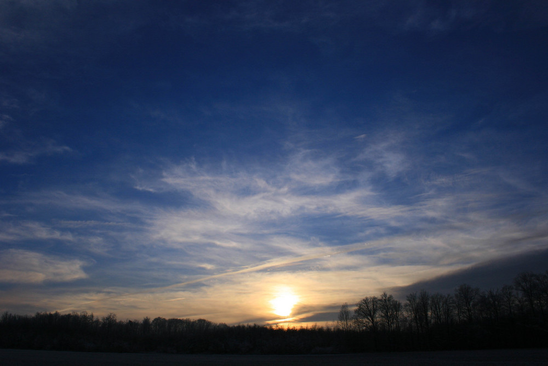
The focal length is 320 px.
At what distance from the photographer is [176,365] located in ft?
173

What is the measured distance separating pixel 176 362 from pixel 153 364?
723 cm

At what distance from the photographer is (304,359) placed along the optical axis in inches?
3093

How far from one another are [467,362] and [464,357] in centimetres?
1821

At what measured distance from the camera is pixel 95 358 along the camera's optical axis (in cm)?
7194

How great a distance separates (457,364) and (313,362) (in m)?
26.7

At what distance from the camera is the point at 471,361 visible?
54594 millimetres

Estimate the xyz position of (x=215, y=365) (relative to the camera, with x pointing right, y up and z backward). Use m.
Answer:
(-9.83, -30.65, -53.56)

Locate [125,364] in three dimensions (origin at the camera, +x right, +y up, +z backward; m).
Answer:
(-25.94, -31.65, -55.66)

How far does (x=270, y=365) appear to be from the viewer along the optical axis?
53.4 metres

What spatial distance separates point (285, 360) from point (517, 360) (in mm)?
45646

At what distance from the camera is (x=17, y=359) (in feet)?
191

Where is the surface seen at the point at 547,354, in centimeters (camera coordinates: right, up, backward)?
(5600, -3505, -6519)

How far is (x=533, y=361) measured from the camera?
1965 inches

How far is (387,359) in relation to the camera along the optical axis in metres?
68.2

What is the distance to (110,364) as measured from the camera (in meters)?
52.2
